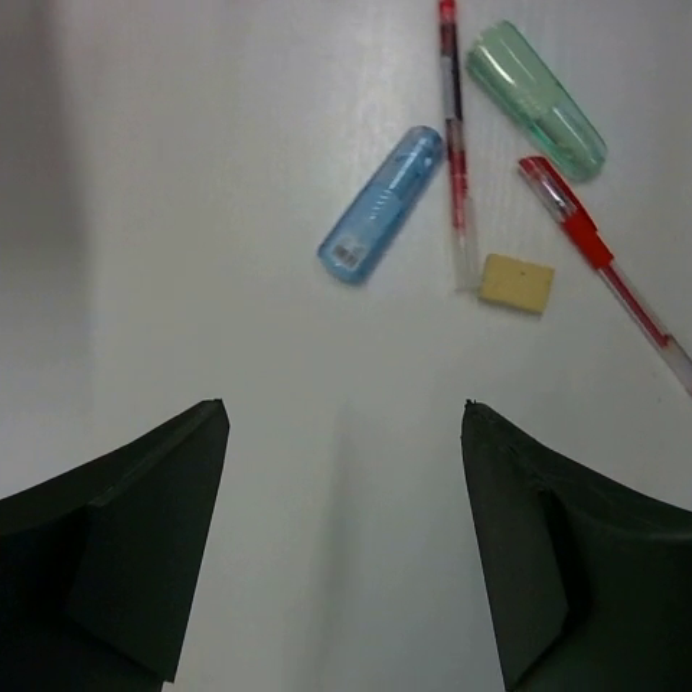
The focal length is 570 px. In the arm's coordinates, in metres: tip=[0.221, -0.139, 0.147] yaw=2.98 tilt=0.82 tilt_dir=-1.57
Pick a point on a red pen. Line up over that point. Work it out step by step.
Red pen: pixel (542, 179)
Where the gripper would land: (399, 364)
Offset right in the picture ≈ 0.071 m
Offset up in the picture ≈ 0.092 m
Picture right, in the arm's axes = (cos(yaw), sin(yaw)) = (cos(2.98), sin(2.98)) = (-0.987, 0.161)
Picture up, in the arm's axes = (-sin(yaw), cos(yaw)) = (-0.161, -0.987)
Move = offset right * picture right + offset up * picture up = 0.071 * (-0.987, 0.161) + 0.092 * (-0.161, -0.987) = (-0.085, -0.079) m
New position = tip + move = (0.221, -0.139) + (-0.085, -0.079) = (0.136, -0.218) m
Length of the move = sqrt((-0.085)^2 + (-0.079)^2) = 0.116 m
Lined up before the move (within 0.02 m)? 0.116 >= 0.02, so no
